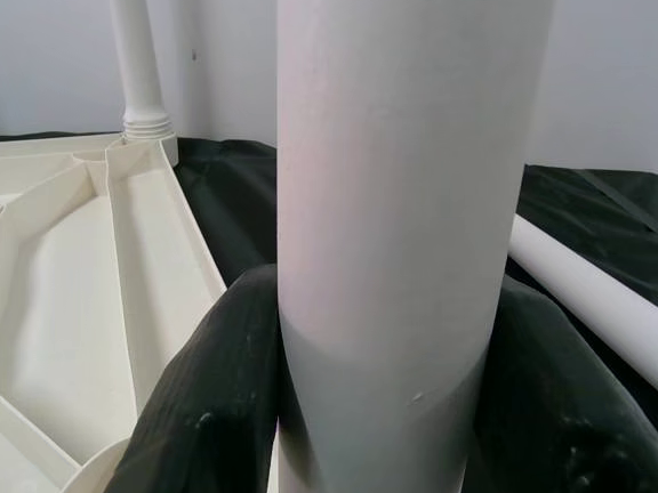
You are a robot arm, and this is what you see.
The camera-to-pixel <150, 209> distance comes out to 39 centimetres.
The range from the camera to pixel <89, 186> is 41 centimetres.
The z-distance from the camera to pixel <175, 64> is 57 centimetres.
